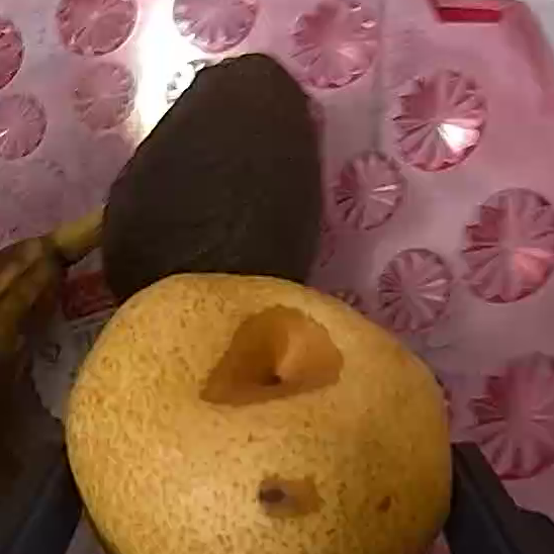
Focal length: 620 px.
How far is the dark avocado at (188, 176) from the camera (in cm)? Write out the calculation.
Physical size: about 5.3 cm
Endpoints: (114, 184), (320, 163)
Size in pixels = sqrt((320 - 114)^2 + (184 - 163)^2) = 207 px
Depth = focal length * physical size / size in pixels = 620 * 5.3 / 207 = 15.9 cm
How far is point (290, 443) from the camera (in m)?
0.086
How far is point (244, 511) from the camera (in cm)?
8.1
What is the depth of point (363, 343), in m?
0.104
